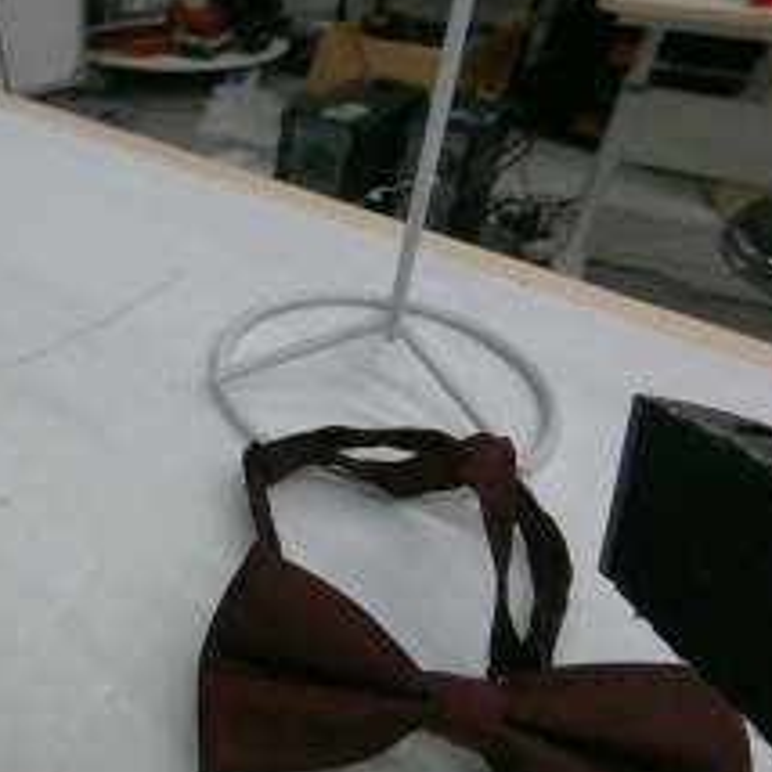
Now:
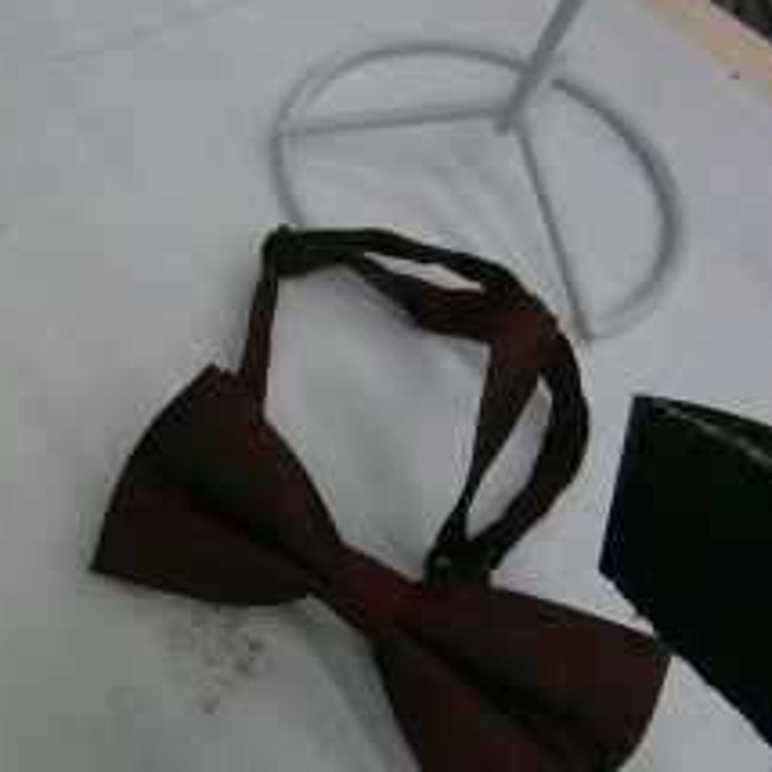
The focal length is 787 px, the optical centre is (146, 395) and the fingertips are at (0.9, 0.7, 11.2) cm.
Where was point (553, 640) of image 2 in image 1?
[635, 693]
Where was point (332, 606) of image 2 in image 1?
[438, 732]
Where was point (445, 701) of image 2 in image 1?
out of view
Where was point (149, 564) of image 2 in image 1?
[257, 745]
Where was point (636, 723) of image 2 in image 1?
[739, 747]
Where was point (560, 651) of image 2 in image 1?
[646, 700]
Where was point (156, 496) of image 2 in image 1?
[241, 679]
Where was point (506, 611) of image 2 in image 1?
[585, 680]
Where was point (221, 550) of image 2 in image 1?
[322, 706]
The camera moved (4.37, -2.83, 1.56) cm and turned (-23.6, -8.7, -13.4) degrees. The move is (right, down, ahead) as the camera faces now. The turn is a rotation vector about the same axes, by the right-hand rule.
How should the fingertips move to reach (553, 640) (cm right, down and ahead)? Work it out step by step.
Same point in image 1: (635, 693)
Lens distortion: small
With the camera's turn undone = (635, 693) rotated by (23.6, 8.7, 13.4) degrees = (710, 488)
Disparity in x = 710 - 553 = 157 px
Pixels from centre = 710 - 146 = 564 px
Depth = (focal length × move right - pixels from centre × move ahead) / disparity = (787 × 4.37 - 564 × 1.56) / 157 = (3439.19 - 879.84) / 157 = 2559.35 / 157 = 16.3 cm
Right of the camera = (x - centre x) × depth / focal length = (553 - 146) × 16.3 / 787 = 8.4 cm
Down from the camera = (y - centre y) × depth / focal length = (640 - 395) × 16.3 / 787 = 5.1 cm
From the fingertips = (right, down, depth) - fingertips = (8.4, 5.1, 16.3) - (0.9, 0.7, 11.2) = (7.5, 4.4, 5.1) cm
Would the fingertips close on that exact spot? no
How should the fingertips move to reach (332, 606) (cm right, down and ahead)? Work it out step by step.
Same point in image 1: (438, 732)
Lens distortion: small
With the camera's turn undone = (438, 732) rotated by (23.6, 8.7, 13.4) degrees = (497, 469)
Disparity in x = 497 - 332 = 165 px
Pixels from centre = 497 - 146 = 351 px
Depth = (focal length × move right - pixels from centre × move ahead) / disparity = (787 × 4.37 - 351 × 1.56) / 165 = (3439.19 - 547.56) / 165 = 2891.63 / 165 = 17.5 cm
Right of the camera = (x - centre x) × depth / focal length = (332 - 146) × 17.5 / 787 = 4.1 cm
Down from the camera = (y - centre y) × depth / focal length = (606 - 395) × 17.5 / 787 = 4.7 cm
From the fingertips = (right, down, depth) - fingertips = (4.1, 4.7, 17.5) - (0.9, 0.7, 11.2) = (3.2, 4.0, 6.3) cm
Would the fingertips close on that exact spot? no
